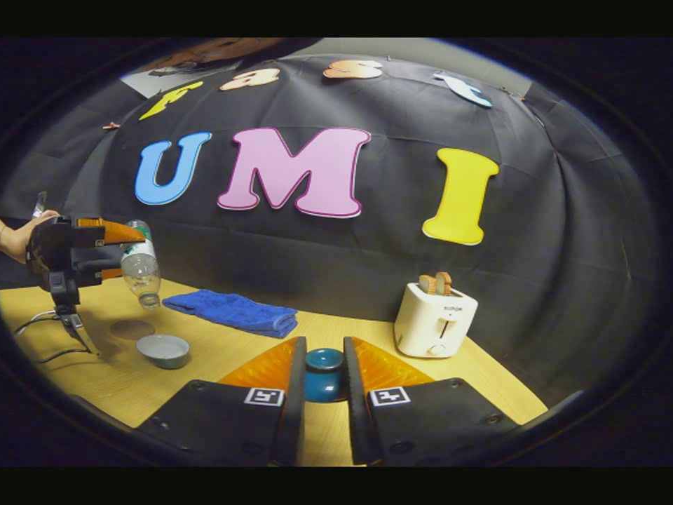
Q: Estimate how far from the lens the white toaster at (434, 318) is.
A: I'd estimate 319 mm.
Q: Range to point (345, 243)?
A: 498 mm, roughly.
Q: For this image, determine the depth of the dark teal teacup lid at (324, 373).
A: The dark teal teacup lid at (324, 373) sits about 104 mm away.
